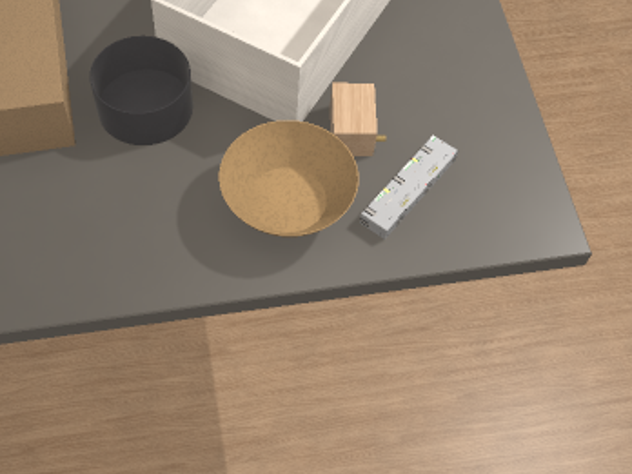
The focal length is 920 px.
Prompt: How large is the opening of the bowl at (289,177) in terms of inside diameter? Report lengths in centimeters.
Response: 16 cm

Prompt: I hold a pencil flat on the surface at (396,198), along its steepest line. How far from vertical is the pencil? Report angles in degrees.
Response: 89 degrees

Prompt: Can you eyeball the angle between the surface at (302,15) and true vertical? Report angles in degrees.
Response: 90 degrees

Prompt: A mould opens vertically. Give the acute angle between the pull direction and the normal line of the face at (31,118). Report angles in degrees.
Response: 90 degrees

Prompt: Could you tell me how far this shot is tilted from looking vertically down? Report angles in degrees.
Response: 32 degrees

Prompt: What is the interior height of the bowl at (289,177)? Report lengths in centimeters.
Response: 5 cm

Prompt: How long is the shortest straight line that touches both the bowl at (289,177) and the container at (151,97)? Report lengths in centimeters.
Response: 9 cm

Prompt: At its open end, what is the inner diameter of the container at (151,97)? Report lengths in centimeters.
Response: 12 cm

